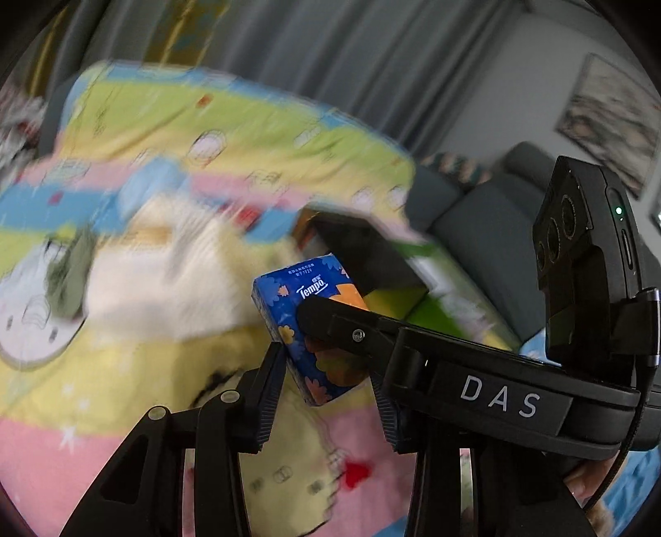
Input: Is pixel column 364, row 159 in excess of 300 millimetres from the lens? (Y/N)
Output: Y.
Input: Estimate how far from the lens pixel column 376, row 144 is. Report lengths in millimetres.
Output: 623
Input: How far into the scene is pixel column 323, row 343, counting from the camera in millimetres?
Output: 107
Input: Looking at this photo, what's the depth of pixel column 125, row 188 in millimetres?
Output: 225
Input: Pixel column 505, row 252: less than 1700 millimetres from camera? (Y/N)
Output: Y.
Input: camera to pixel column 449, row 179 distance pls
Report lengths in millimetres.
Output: 961
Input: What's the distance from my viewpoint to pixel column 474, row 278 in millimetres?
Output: 741
